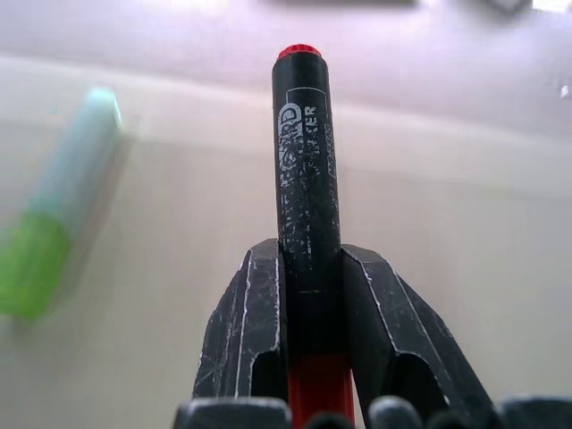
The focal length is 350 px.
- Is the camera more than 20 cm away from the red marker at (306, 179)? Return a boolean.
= false
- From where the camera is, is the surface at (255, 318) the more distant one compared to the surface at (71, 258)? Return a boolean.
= false
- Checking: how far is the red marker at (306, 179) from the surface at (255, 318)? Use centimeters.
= 4.0
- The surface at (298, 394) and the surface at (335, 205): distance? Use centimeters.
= 4.6
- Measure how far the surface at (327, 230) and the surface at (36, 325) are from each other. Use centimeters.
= 10.5
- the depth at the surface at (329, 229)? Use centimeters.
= 8.8
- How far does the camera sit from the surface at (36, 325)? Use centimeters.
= 11.8
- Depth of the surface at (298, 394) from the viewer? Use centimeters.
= 7.7
